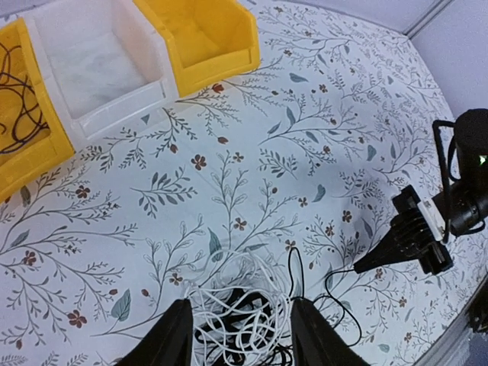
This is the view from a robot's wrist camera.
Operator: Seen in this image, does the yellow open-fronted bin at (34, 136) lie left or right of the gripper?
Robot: left
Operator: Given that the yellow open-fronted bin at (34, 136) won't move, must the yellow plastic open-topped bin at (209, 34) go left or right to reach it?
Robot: left
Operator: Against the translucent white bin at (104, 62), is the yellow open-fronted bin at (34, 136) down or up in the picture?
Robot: down
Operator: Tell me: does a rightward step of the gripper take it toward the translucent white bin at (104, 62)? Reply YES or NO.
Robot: NO
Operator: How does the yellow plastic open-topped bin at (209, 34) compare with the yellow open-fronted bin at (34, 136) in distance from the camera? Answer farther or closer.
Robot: farther
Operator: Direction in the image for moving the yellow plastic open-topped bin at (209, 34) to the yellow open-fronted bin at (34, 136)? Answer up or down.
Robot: down
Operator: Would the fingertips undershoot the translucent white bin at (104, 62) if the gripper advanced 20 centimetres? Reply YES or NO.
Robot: YES
